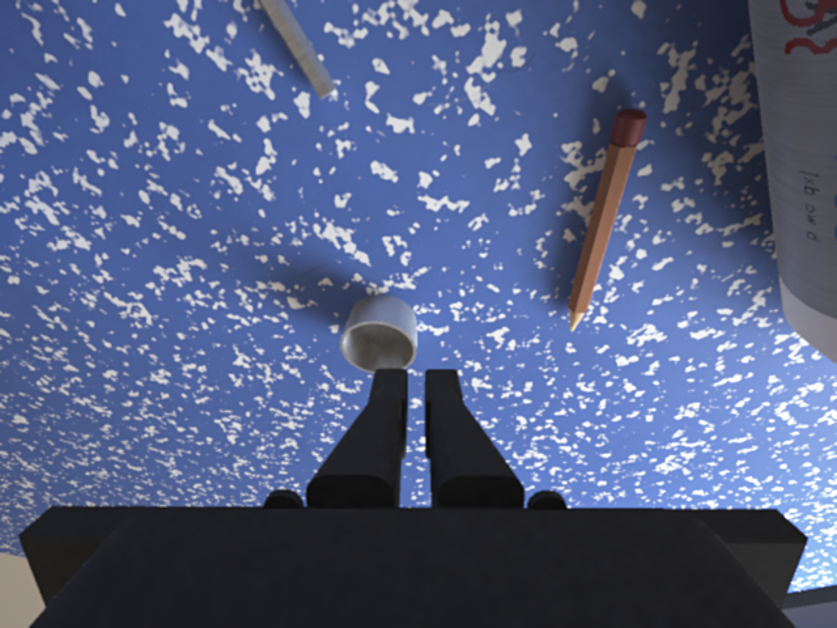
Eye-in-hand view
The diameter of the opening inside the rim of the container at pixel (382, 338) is 0.029 meters.
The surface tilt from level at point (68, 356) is 0°.
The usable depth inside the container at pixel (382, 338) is 0.016 meters.
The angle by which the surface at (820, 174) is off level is 69°.
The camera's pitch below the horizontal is 48°.
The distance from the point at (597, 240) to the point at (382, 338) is 0.097 meters.
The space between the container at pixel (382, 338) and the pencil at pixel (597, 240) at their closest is 0.063 meters.
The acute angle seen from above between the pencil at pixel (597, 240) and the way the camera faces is 7°.
